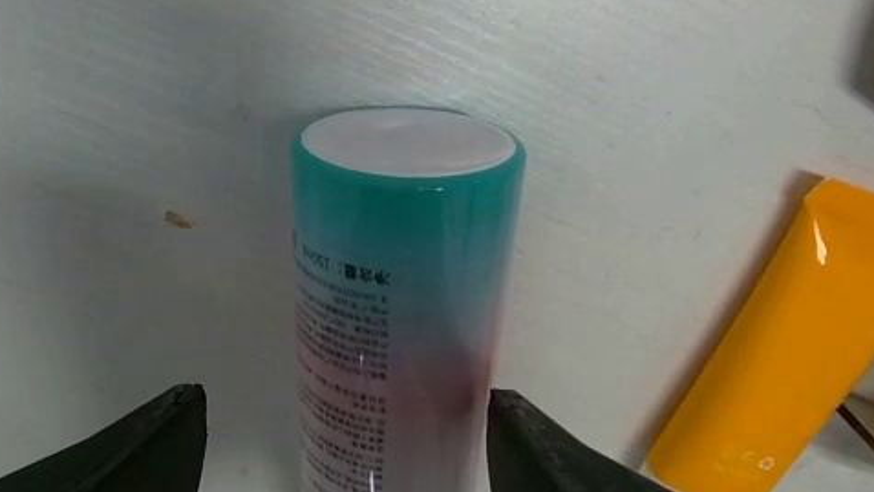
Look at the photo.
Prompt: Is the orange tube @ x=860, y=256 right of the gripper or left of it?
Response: Right

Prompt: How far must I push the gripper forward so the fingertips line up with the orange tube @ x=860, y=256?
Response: 3.9 cm

